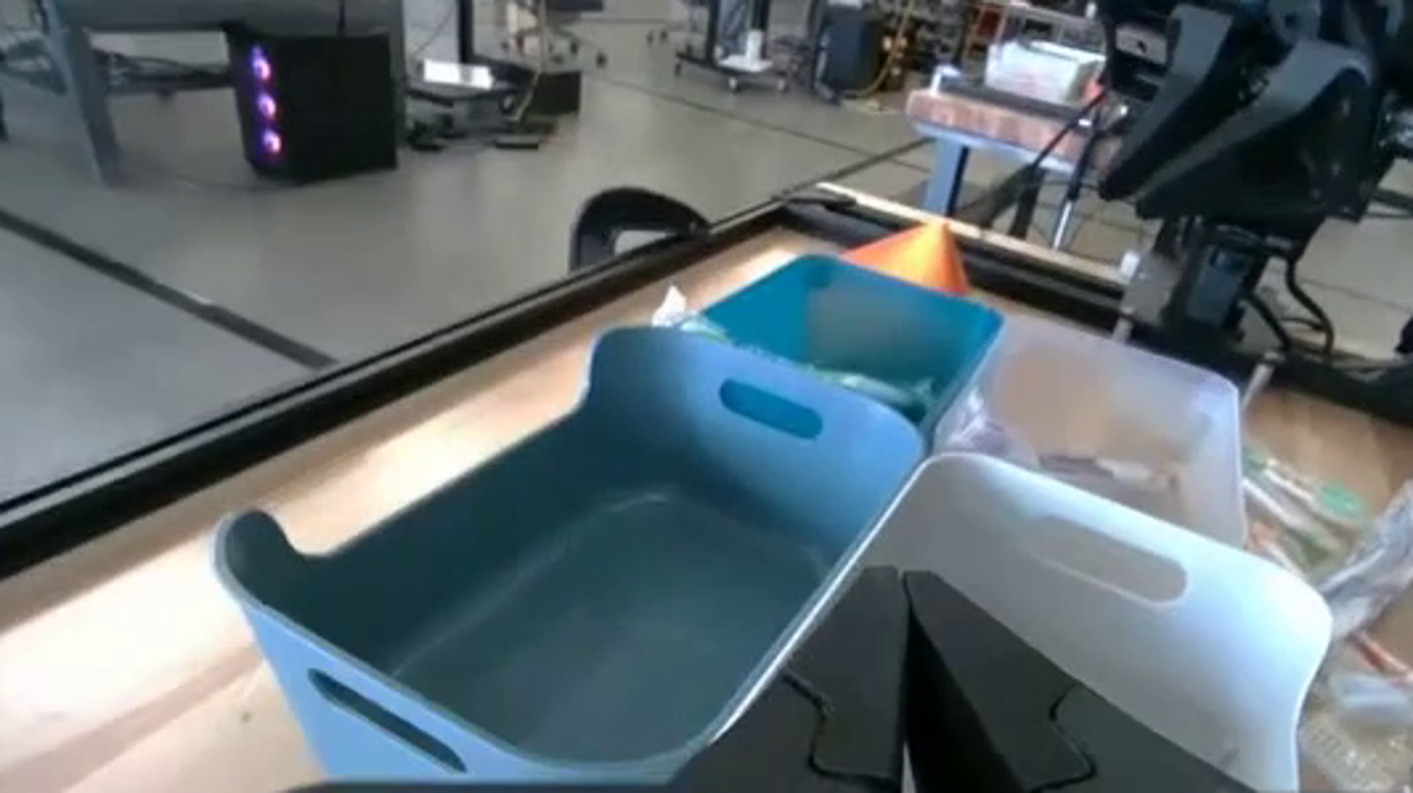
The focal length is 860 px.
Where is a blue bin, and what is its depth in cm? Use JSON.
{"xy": [544, 629], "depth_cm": 31.2}
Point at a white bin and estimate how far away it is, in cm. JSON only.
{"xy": [1165, 613], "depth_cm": 30.4}
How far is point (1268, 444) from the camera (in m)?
0.561
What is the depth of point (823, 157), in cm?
472.3
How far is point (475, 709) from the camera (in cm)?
27.7
